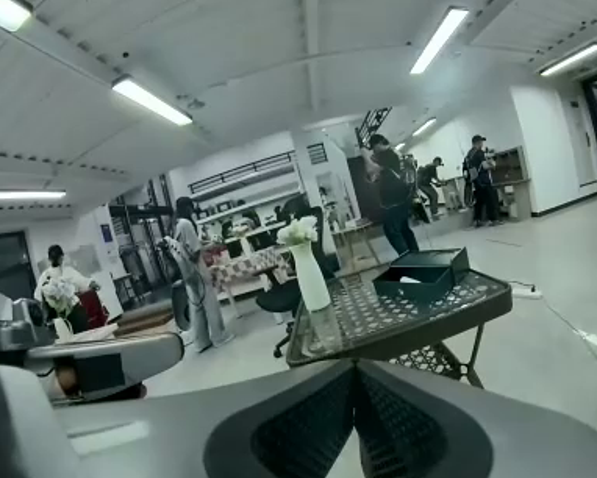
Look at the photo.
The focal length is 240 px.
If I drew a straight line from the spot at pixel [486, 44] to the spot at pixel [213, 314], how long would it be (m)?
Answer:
Straight line: 4.93 m.
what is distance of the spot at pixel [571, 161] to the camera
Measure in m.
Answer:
Depth: 2.45 m.
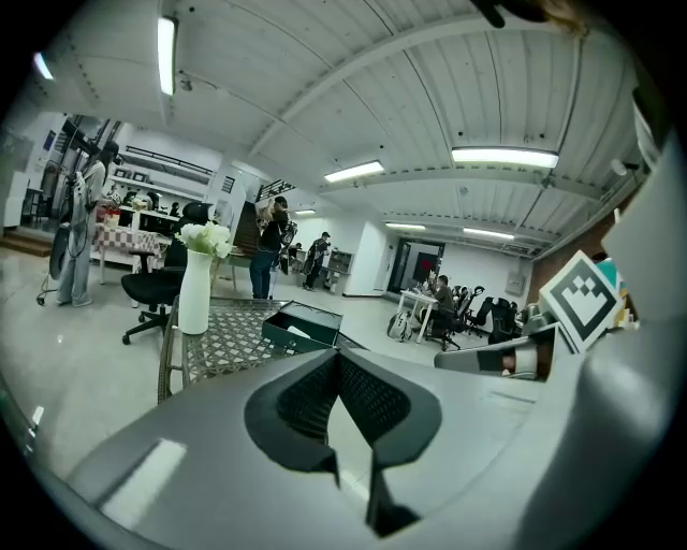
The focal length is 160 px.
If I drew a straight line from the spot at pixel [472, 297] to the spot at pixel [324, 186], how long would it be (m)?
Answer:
Straight line: 4.21 m.
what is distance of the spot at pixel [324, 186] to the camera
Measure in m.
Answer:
Depth: 4.05 m.
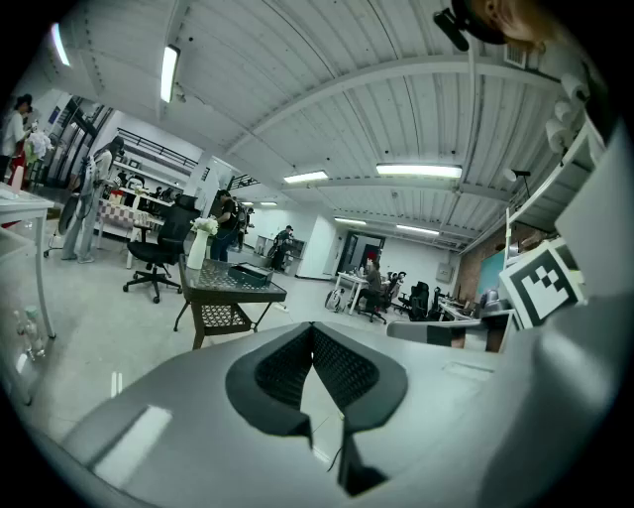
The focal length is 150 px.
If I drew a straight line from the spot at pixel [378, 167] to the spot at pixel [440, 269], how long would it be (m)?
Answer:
Straight line: 4.73 m.
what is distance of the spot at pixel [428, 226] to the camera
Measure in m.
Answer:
Depth: 3.71 m.
